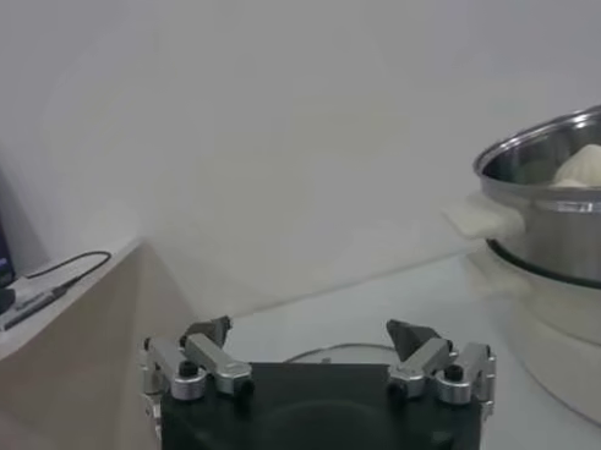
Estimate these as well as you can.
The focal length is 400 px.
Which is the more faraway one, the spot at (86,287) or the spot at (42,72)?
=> the spot at (42,72)
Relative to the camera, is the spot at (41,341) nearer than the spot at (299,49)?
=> no
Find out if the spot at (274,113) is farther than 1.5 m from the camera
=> no
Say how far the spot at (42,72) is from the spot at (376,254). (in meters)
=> approximately 0.646 m
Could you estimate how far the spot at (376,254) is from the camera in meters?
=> approximately 0.711 m
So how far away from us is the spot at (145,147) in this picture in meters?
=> approximately 0.684 m
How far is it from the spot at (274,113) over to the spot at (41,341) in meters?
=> approximately 0.656 m
